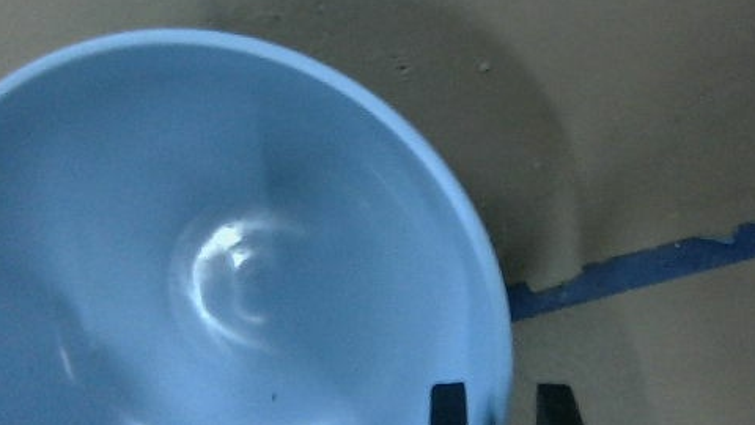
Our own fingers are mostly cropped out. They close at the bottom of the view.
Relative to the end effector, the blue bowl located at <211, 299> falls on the left.
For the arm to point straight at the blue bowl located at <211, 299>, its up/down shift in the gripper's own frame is 1.5 cm up.
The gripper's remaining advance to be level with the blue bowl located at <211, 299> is 4.0 cm.
